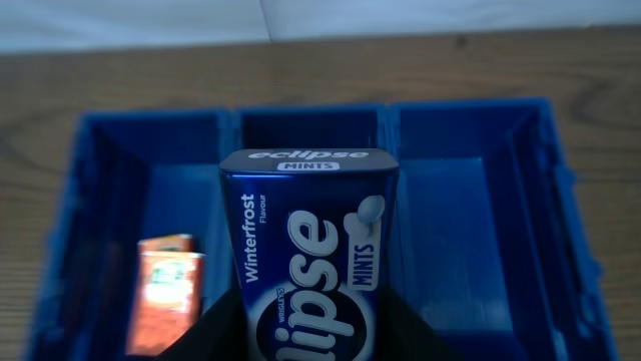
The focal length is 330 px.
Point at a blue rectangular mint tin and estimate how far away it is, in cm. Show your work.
Position in the image: (310, 197)
Endpoints: (233, 255), (383, 254)
Span in pixels = sqrt((383 - 233)^2 + (255 - 254)^2) = 150 px
Actual span: about 3.1 cm
Depth = focal length * actual span / span in pixels = 330 * 3.1 / 150 = 6.8 cm
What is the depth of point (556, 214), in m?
0.188
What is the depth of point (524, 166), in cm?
21.7
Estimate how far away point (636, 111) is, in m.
0.292
